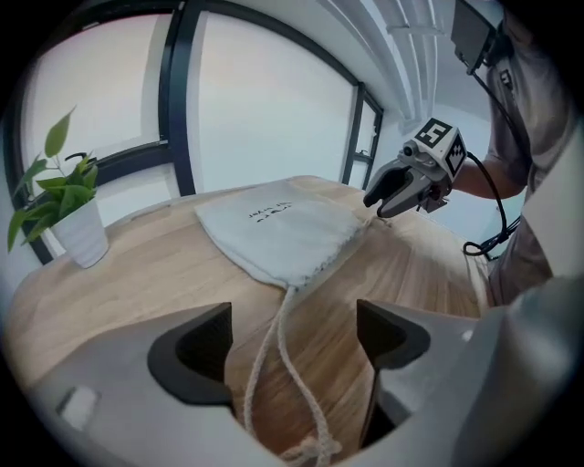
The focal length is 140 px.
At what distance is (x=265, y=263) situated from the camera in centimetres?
15.8

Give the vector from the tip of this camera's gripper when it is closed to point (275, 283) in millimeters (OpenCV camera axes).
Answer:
(-27, -3, 30)

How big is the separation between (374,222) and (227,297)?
1.026ft

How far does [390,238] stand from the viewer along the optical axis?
0.768ft

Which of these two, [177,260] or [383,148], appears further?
[383,148]

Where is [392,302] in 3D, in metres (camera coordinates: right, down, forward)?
(0.113, 0.076, 0.126)

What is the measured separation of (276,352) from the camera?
8.7 centimetres

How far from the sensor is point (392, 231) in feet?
0.855

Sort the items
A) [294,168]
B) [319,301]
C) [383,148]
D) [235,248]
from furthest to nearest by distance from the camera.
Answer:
1. [383,148]
2. [294,168]
3. [235,248]
4. [319,301]

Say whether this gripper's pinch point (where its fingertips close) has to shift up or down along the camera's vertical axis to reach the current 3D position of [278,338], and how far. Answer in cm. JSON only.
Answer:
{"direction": "down", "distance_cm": 3.1}

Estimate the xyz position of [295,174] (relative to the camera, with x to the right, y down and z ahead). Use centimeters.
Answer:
(2.0, -50.2, 108.0)

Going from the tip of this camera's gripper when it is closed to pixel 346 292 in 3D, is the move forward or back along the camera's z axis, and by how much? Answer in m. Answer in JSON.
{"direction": "forward", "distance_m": 0.027}

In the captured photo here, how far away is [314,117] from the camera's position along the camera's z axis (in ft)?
2.978

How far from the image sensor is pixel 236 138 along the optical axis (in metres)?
0.653

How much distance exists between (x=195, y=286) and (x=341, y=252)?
0.626 feet

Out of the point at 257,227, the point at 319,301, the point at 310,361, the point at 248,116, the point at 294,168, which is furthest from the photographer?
the point at 294,168

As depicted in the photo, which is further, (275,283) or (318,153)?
(318,153)

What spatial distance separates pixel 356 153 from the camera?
1.519 metres

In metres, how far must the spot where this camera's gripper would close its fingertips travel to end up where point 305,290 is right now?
0.028

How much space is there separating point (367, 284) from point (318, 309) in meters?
0.070

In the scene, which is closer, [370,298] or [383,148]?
[370,298]

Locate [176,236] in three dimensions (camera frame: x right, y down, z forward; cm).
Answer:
(-19.6, 0.2, 19.2)

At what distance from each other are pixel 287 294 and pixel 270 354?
5.7 cm

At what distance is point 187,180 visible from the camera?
0.520 meters

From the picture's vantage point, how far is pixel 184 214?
10.07 inches

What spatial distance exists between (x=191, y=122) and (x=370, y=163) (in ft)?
7.692

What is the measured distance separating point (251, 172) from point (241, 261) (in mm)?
817
